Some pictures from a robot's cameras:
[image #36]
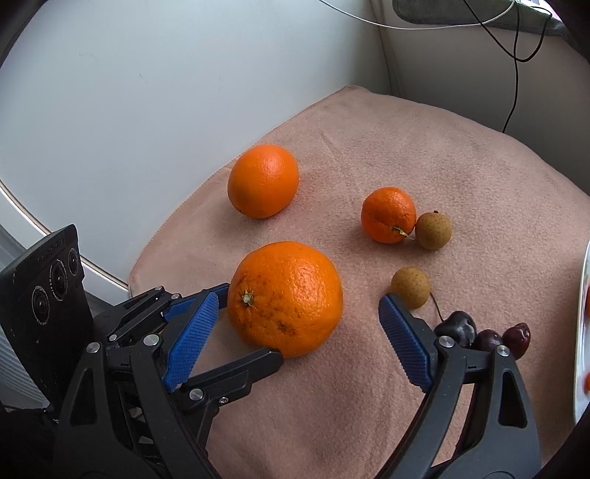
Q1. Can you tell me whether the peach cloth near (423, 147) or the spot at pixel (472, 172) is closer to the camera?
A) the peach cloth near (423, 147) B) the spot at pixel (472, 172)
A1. B) the spot at pixel (472, 172)

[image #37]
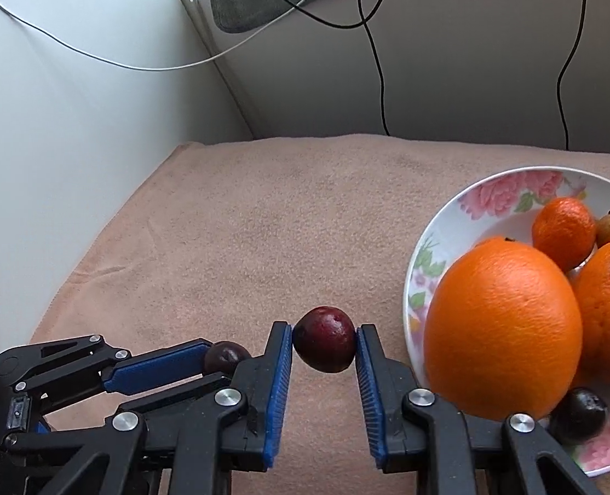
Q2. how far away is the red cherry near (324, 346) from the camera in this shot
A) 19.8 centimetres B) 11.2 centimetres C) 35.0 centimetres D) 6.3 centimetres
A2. B) 11.2 centimetres

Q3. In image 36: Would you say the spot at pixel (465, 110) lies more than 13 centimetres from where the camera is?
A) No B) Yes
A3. B) Yes

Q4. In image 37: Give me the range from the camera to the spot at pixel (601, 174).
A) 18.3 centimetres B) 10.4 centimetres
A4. A) 18.3 centimetres

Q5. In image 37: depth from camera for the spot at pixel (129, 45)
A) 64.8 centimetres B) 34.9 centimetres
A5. B) 34.9 centimetres

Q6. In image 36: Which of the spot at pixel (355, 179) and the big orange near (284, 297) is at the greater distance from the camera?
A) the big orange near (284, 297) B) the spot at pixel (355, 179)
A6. B) the spot at pixel (355, 179)

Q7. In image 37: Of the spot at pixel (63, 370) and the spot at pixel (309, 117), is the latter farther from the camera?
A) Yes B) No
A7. A) Yes

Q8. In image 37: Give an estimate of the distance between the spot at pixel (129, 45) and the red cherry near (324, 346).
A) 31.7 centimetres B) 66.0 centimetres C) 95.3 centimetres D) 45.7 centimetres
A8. D) 45.7 centimetres

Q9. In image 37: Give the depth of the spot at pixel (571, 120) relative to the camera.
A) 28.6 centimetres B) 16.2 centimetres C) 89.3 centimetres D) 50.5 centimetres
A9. A) 28.6 centimetres

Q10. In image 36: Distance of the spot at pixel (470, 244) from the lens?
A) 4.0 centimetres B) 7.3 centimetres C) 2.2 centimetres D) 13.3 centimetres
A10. D) 13.3 centimetres

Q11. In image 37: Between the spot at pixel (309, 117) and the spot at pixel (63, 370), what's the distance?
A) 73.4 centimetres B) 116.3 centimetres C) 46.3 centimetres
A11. C) 46.3 centimetres

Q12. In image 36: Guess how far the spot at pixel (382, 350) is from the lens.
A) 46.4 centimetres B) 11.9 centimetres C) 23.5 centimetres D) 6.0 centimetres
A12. B) 11.9 centimetres

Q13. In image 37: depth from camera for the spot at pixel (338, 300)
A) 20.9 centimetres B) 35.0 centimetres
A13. A) 20.9 centimetres

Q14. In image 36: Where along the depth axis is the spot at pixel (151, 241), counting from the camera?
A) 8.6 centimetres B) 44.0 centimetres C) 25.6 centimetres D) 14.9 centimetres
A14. C) 25.6 centimetres

